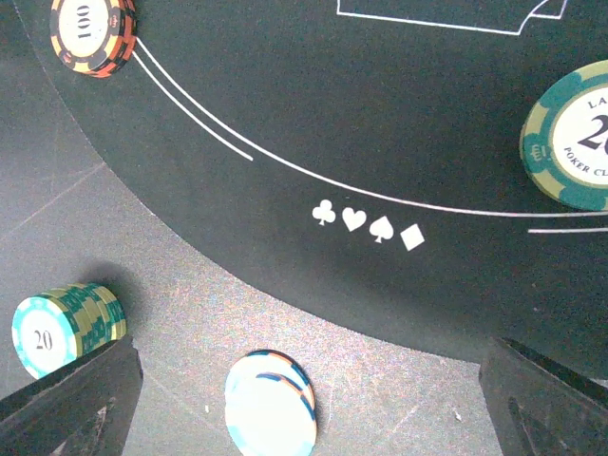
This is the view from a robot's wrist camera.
> To get the red chip seen at x=90, y=33 sliding toward the green chip seen at x=570, y=133, which side of it do I hit, left or right, camera view?
left
> From the camera's view, which side of the red chip seen at x=90, y=33 faces away from the green chip seen at x=570, y=133, right or left, so a sideways reach there won't hit the green chip seen at x=570, y=133?
left
> Turn the image upside down: which of the red chip seen at x=90, y=33 or the green chip seen at x=570, y=133 would now appear lower?
the red chip
> If you pan a magnifier upward starting at the photo's bottom edge, which of the green chip seen at x=570, y=133 or the red chip seen at x=90, y=33 does it pass over first?
the green chip
